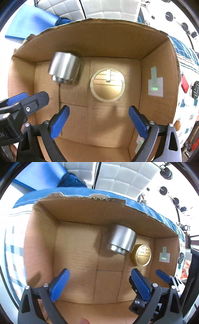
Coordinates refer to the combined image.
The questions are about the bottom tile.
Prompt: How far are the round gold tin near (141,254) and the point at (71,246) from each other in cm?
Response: 19.2

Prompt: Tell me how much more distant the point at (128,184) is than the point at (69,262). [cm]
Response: 23.9

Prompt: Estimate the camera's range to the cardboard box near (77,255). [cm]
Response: 19.2

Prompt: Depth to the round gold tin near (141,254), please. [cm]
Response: 19.1

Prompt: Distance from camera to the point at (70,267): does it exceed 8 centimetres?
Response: Yes

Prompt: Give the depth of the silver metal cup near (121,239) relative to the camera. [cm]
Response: 15.4

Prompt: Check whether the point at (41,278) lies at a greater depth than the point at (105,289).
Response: No

